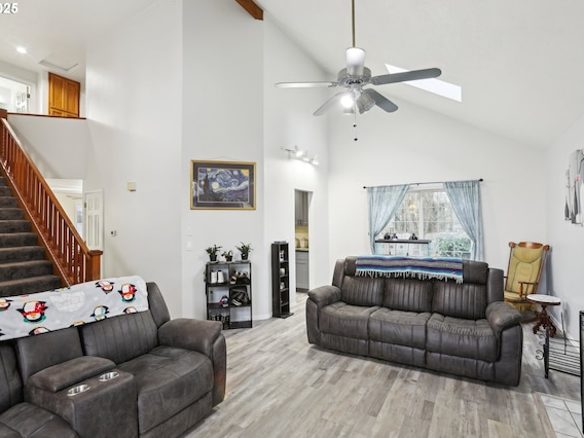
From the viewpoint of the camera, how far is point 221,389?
8.38 feet

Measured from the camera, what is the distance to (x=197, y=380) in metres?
2.31

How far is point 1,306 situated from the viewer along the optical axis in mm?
2023

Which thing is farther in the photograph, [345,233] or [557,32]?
[345,233]

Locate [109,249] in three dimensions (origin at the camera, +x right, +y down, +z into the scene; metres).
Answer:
(-2.99, 0.50, 5.43)

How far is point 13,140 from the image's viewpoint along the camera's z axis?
5.02 meters

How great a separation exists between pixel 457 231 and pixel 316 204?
265 centimetres

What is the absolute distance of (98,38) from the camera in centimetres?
582

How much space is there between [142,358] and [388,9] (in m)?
3.73

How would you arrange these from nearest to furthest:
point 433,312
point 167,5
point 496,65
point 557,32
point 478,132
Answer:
point 557,32 < point 496,65 < point 433,312 < point 167,5 < point 478,132

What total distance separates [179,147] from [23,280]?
2.38m

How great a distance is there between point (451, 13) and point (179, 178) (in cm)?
362

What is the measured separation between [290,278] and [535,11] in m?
4.41

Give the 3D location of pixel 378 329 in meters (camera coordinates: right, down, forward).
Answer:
(0.90, 1.14, 3.35)

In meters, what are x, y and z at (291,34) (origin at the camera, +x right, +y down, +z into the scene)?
(-0.01, -3.13, 5.53)

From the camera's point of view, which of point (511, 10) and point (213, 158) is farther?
point (213, 158)

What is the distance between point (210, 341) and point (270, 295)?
2.62 meters

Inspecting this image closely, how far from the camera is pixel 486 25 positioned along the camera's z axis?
2501 mm

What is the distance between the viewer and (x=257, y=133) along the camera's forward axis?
5.01m

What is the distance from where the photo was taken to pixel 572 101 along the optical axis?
3043 mm

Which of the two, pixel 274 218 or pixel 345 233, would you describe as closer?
pixel 274 218

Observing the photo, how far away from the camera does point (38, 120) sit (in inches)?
229

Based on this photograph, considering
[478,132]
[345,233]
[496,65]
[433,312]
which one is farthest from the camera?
[345,233]
